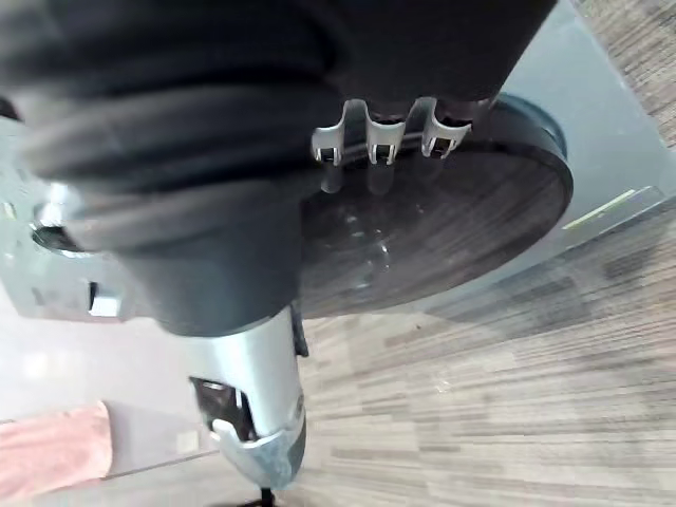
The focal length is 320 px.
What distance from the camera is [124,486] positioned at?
1.147 m

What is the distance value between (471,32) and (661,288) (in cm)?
64.6

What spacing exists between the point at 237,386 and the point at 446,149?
118mm

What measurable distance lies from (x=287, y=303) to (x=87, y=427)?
1464 mm

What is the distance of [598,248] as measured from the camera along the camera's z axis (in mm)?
553

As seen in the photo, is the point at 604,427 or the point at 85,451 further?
the point at 85,451

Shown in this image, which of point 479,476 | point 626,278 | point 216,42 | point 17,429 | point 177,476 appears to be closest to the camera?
point 216,42

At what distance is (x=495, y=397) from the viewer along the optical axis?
0.680 meters

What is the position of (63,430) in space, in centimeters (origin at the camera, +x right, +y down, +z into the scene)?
(-93.3, 57.6, 109.9)

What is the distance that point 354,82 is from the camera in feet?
0.229

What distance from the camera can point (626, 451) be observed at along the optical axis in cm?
50.0

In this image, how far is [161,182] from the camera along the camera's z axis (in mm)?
70

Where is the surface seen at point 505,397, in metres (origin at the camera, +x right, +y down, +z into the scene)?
(0.363, 0.274, 0.663)

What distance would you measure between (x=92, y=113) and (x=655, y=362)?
0.714 metres

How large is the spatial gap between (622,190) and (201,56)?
47.8cm

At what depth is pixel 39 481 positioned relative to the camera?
1003 mm

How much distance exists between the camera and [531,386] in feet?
2.046

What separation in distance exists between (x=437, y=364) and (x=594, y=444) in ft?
1.061

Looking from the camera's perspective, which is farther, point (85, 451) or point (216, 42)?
point (85, 451)

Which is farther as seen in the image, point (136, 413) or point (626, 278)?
point (136, 413)

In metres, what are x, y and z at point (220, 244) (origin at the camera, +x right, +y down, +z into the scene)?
(-0.027, -0.005, 0.077)

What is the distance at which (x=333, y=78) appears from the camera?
6.8 cm

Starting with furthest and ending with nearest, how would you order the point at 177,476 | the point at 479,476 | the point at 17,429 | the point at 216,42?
the point at 177,476, the point at 17,429, the point at 479,476, the point at 216,42
